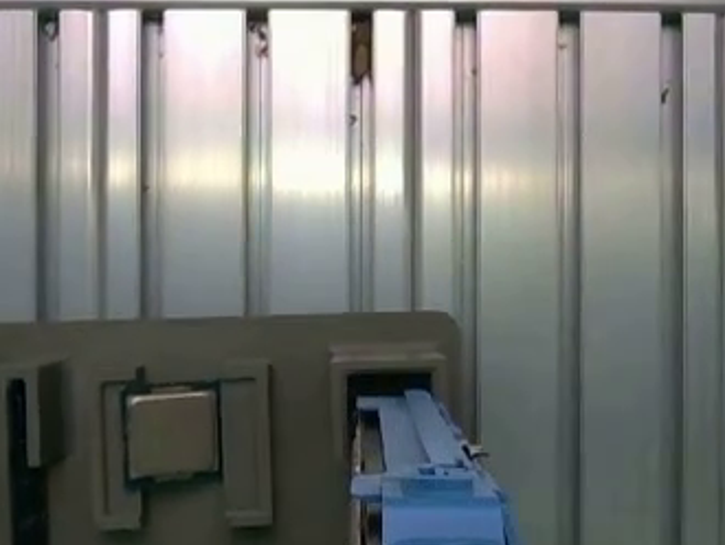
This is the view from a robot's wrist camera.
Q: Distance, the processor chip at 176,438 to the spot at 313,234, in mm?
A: About 91mm apart.
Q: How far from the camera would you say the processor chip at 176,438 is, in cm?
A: The depth is 31.6cm.
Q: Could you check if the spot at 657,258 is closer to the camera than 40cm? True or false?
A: true
